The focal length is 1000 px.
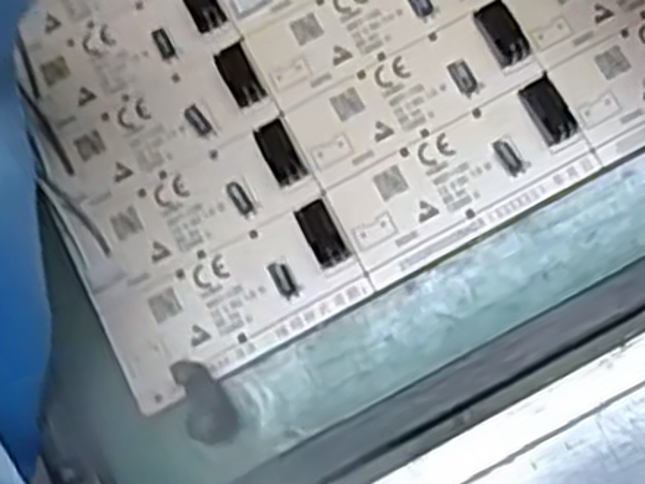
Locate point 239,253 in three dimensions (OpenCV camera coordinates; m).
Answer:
(-0.021, 0.003, 0.260)

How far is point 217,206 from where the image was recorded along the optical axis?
263 millimetres

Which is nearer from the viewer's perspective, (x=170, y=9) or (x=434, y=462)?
(x=434, y=462)

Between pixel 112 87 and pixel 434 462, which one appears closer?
pixel 434 462

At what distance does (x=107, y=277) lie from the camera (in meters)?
0.266

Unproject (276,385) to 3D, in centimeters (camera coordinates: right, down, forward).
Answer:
(-1.1, 3.5, 25.3)

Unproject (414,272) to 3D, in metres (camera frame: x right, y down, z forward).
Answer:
(0.023, 0.008, 0.252)

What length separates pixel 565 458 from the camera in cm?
22.8

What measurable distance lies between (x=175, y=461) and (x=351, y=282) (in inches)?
2.41

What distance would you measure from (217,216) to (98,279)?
0.113 ft

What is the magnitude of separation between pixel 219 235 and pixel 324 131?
0.038 metres

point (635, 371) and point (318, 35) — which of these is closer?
point (635, 371)

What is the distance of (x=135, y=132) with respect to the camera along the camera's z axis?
10.65 inches

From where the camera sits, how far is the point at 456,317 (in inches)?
9.79

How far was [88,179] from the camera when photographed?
10.60 inches

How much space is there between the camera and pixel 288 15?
269mm

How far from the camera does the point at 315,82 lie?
26.5 cm

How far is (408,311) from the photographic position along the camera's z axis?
0.251 metres

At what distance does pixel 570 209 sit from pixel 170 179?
4.10 inches

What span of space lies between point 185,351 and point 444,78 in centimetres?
9.6

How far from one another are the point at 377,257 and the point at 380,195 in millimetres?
16
